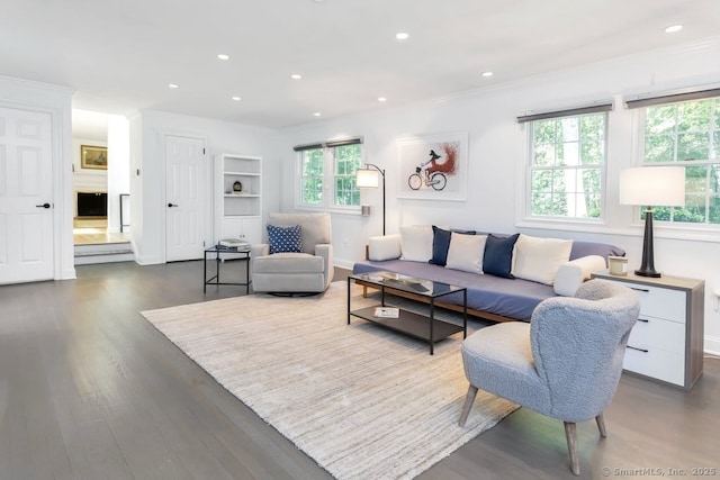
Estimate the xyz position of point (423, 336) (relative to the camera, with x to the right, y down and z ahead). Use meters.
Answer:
(0.48, 0.73, 3.14)

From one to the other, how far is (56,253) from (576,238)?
6.29 meters

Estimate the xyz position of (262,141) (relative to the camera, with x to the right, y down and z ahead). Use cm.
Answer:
(-187, -191, 803)

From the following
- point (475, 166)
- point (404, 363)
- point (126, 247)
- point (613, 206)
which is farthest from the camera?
point (126, 247)

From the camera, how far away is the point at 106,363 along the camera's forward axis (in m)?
2.87

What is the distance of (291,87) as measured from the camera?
4.94 meters

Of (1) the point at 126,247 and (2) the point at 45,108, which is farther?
(1) the point at 126,247

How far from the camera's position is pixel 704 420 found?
2.24 m

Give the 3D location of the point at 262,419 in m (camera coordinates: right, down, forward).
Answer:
(-0.51, 0.94, 2.19)

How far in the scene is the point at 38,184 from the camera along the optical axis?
5344 millimetres

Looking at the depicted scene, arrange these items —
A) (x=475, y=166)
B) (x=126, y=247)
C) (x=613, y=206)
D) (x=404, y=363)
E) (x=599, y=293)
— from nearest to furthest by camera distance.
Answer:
(x=599, y=293), (x=404, y=363), (x=613, y=206), (x=475, y=166), (x=126, y=247)

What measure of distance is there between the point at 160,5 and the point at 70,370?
8.27 feet

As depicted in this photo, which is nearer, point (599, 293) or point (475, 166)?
point (599, 293)

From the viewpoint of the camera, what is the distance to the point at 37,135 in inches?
209

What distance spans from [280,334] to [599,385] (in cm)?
242

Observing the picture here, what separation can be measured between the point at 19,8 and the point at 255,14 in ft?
5.45

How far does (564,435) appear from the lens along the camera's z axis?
2.06 m

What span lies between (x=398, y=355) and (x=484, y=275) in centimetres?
145

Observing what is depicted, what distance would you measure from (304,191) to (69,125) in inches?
144

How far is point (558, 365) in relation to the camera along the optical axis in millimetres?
1766

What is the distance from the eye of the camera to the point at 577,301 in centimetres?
171

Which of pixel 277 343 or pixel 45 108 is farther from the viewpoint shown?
pixel 45 108

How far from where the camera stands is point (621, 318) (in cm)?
167
